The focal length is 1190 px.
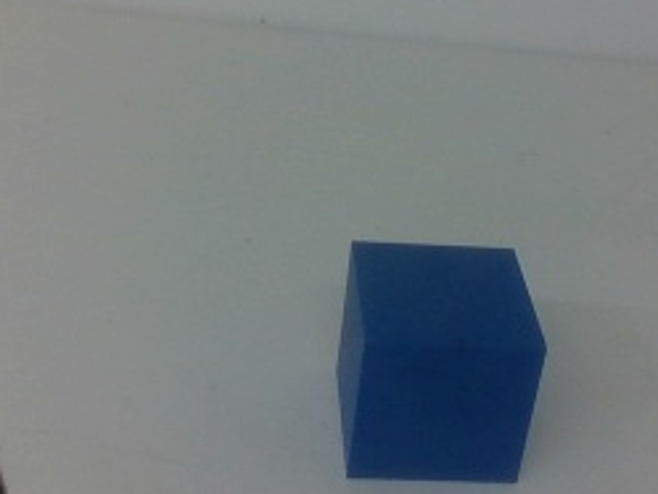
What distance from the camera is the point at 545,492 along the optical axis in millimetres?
348

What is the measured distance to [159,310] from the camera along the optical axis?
1.349 feet

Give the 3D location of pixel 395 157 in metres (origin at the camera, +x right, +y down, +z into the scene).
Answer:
(0.029, -0.039, 0.522)

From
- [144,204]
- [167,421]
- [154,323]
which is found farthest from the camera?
[144,204]

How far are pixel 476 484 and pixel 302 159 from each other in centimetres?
20.4

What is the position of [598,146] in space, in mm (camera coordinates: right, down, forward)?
(124, -46, 544)

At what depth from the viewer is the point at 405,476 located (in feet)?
1.137

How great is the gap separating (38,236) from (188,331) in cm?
8.2

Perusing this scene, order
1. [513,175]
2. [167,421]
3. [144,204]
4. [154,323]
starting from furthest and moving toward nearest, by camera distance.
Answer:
[513,175], [144,204], [154,323], [167,421]

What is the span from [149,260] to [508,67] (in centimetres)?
25.7

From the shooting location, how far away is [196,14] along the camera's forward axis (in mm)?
634

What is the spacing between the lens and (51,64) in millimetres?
578

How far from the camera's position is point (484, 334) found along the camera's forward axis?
0.319 meters

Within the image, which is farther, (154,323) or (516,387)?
(154,323)

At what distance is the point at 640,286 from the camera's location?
0.445m

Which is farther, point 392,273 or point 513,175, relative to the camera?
point 513,175

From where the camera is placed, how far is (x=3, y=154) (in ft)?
1.631

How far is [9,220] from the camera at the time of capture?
455 millimetres

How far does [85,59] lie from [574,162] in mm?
241

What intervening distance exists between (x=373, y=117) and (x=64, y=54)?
158 millimetres

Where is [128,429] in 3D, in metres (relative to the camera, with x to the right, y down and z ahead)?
(-0.060, 0.054, 0.359)

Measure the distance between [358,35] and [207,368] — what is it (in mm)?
297

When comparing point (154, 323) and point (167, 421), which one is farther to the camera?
point (154, 323)
